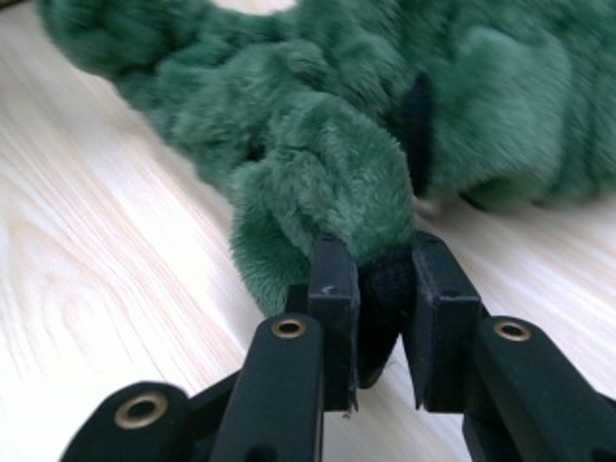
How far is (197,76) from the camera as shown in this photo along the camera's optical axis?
0.153 metres

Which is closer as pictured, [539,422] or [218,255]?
[539,422]

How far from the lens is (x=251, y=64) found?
137 millimetres

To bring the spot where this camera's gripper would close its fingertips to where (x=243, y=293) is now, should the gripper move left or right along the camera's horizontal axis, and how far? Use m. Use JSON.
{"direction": "left", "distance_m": 0.039}

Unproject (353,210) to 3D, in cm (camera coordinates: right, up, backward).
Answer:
(1.0, 0.4, -9.2)

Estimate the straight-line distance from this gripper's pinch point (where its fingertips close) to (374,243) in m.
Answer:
0.023

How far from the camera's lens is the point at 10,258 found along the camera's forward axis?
0.173 m

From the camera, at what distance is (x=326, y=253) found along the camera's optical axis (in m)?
0.087

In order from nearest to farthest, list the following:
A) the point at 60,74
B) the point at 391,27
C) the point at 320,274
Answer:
1. the point at 320,274
2. the point at 391,27
3. the point at 60,74

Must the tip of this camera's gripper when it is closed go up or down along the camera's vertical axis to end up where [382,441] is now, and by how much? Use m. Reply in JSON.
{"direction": "down", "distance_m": 0.055}

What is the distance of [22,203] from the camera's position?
7.48 inches

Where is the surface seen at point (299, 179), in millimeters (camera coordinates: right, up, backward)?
(-2, 12, -100)

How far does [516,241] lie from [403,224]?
0.271 feet

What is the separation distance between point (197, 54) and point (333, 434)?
141mm

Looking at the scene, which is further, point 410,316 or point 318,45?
point 318,45

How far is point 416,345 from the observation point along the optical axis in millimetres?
79

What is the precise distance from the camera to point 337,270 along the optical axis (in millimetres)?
80

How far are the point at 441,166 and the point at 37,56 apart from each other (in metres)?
0.251

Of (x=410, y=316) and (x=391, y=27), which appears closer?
(x=410, y=316)

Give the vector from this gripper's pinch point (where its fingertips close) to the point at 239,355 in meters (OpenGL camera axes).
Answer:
(-0.038, -0.034, -0.028)

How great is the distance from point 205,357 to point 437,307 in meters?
0.095

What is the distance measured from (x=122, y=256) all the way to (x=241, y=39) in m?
0.095

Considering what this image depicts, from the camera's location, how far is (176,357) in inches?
5.58

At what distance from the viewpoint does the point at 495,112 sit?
12.4cm

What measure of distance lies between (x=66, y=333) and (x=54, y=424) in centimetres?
3.0

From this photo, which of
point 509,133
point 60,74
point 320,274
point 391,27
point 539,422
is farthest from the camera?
point 60,74

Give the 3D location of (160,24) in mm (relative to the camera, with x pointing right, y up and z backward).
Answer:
(-57, 80, -165)
